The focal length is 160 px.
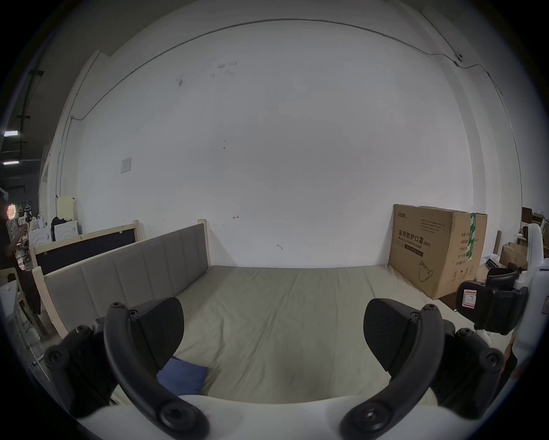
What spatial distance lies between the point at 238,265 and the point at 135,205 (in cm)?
130.5

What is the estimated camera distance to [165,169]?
123.1cm

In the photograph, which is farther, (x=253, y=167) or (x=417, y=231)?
(x=253, y=167)

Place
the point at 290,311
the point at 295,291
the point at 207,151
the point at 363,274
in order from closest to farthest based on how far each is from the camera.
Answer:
the point at 290,311, the point at 295,291, the point at 363,274, the point at 207,151

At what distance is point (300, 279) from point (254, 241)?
0.45m

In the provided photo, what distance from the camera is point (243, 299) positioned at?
794 mm

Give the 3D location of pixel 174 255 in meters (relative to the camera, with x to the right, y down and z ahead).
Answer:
(-0.580, 0.200, 0.811)

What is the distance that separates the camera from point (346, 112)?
1.01m

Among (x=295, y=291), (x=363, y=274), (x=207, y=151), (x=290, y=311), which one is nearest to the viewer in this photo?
(x=290, y=311)

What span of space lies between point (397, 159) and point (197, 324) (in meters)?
1.68

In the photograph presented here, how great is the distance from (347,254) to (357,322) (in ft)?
2.15

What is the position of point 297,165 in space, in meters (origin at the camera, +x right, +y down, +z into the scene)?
(0.165, -0.395, 1.119)

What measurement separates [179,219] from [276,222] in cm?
85.8

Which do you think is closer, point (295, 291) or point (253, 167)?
point (295, 291)

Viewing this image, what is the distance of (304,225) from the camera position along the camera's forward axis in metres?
1.17

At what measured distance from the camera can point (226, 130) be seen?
113.7 cm

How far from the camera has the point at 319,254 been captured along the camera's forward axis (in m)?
1.18

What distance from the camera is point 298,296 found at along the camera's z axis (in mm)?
817

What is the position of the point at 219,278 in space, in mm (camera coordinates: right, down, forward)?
(-377, 395, 1029)

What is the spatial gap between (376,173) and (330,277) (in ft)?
2.78

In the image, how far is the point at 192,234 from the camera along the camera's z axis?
3.385ft

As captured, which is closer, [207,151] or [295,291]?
[295,291]

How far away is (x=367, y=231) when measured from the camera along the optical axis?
3.679 feet
